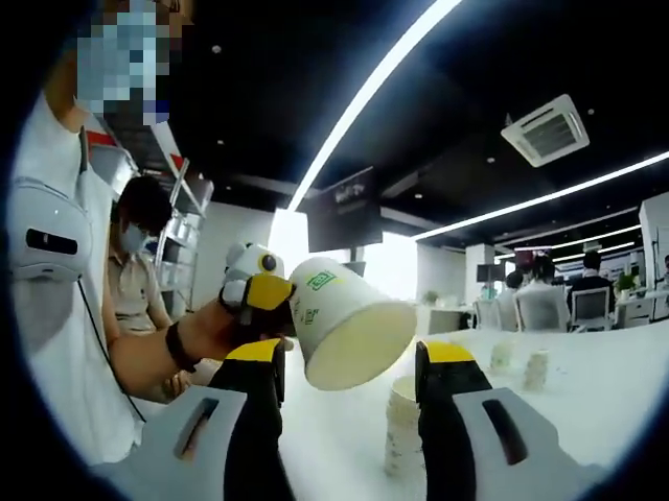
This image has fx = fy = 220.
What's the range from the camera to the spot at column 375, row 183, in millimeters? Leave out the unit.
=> 1018
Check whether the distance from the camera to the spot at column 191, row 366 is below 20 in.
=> Yes.
